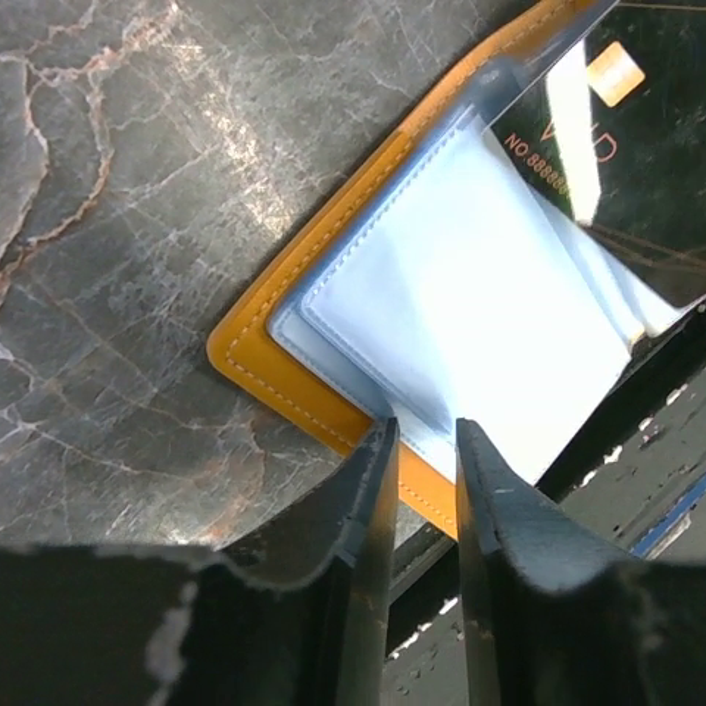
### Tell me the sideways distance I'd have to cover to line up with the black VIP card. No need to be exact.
0.05 m to the right

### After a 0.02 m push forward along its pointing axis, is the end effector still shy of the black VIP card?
Yes

